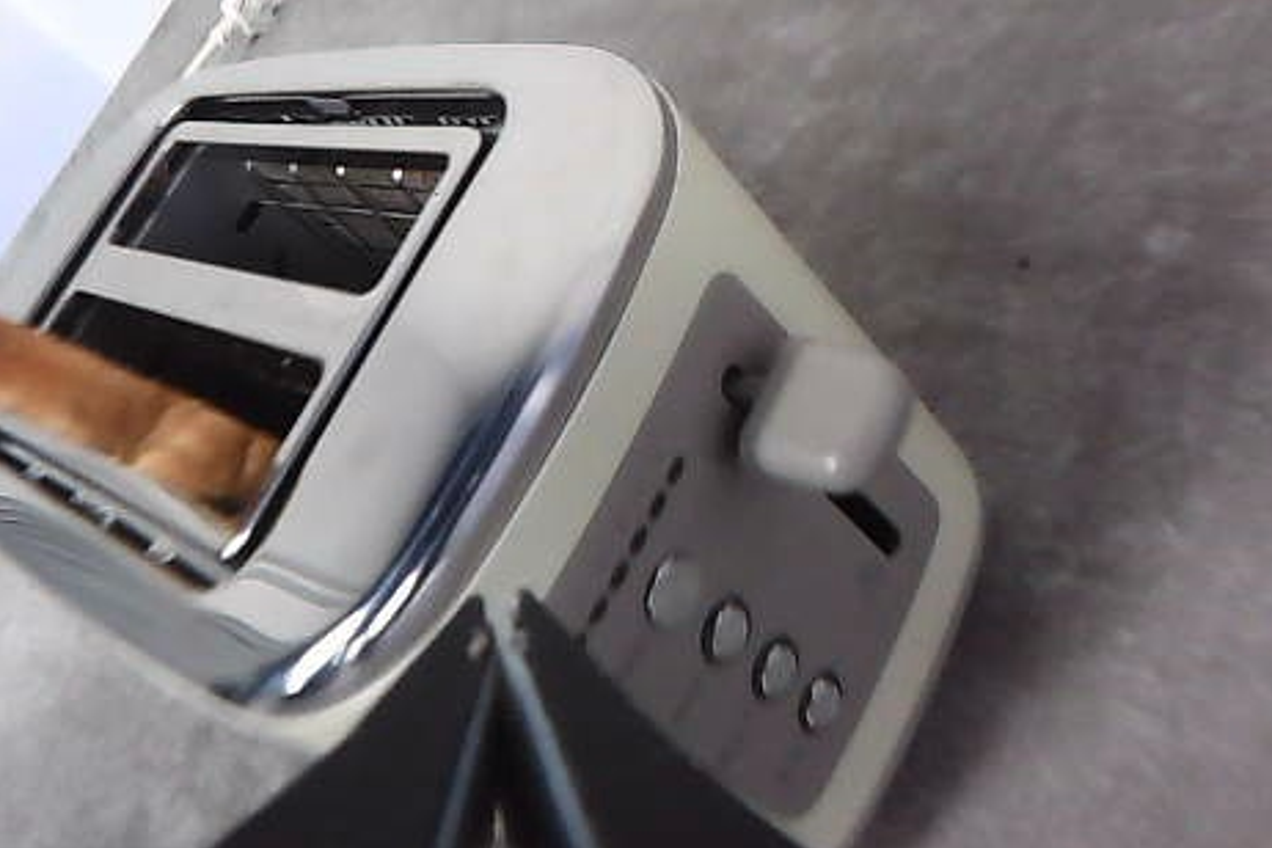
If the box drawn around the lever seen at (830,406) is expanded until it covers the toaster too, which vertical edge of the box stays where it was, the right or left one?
right
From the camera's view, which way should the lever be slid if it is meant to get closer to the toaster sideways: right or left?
left
